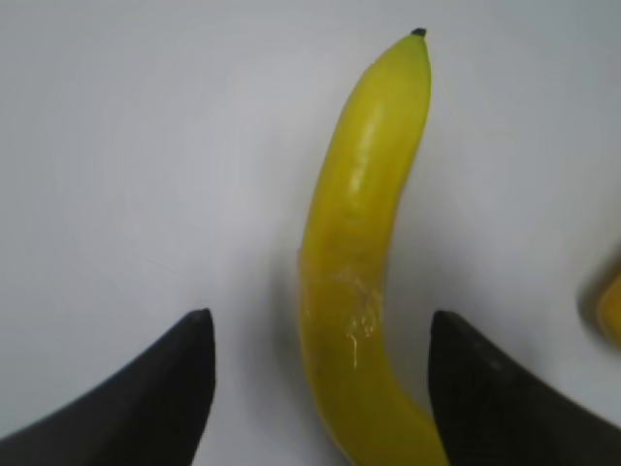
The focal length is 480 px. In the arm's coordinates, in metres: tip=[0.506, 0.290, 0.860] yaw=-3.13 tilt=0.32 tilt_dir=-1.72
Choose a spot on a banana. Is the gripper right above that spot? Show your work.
Banana: at (372, 419)
Where the gripper would land: (313, 318)
Offset right in the image ≈ 0.020 m
Offset up in the image ≈ -0.034 m
Image right, in the arm's axes = (cos(yaw), sin(yaw)) = (cos(-3.13), sin(-3.13)) = (-1.000, -0.012)
Image up, in the arm's axes = (-sin(yaw), cos(yaw)) = (0.012, -1.000)
Move = offset right · image right + offset up · image up = 0.020 · (-1.000, -0.012) + (-0.034) · (0.012, -1.000) = (-0.020, 0.034) m
New position = tip + move = (0.506, 0.290) + (-0.020, 0.034) = (0.486, 0.324) m
Distance to move = √((-0.020)² + 0.034²) = 0.039 m
Lined up (within 0.02 m)? 0.039 ≥ 0.02, so no
